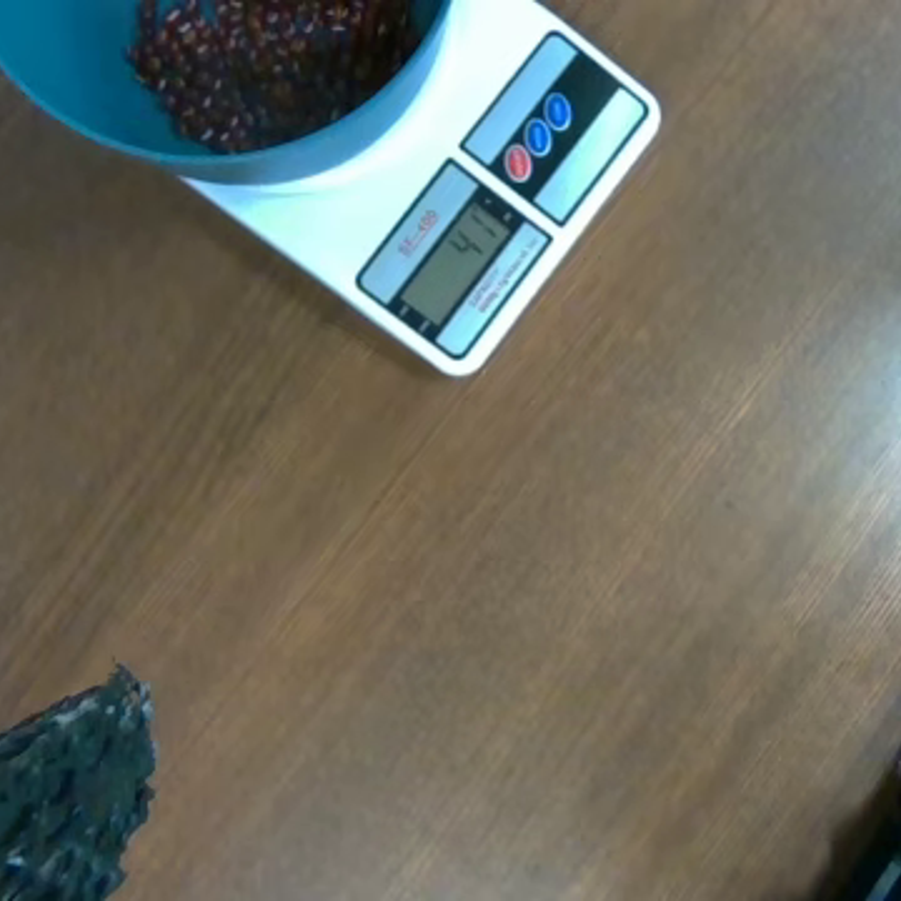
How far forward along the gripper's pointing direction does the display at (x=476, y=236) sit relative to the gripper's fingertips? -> 28.0 cm
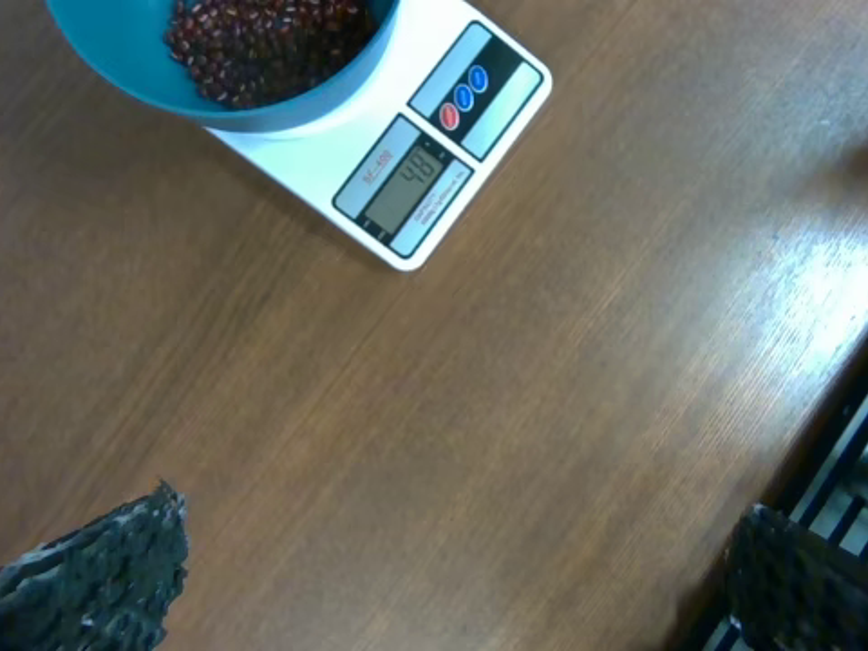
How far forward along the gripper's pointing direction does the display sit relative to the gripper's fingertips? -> 27.8 cm
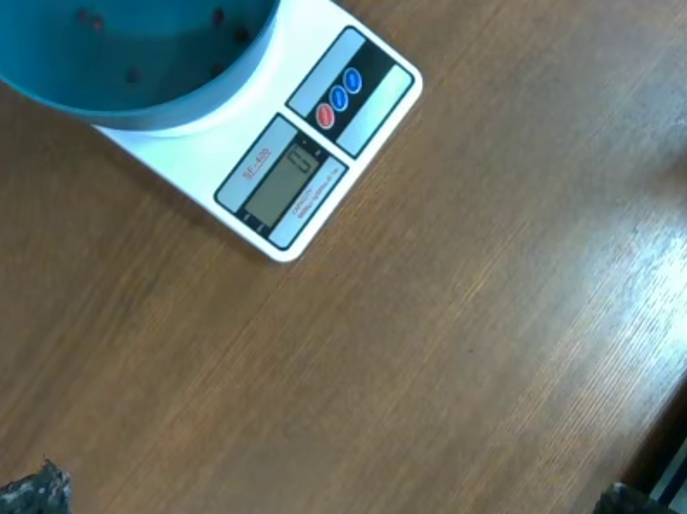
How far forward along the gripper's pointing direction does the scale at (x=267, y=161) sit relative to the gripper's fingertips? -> 27.9 cm
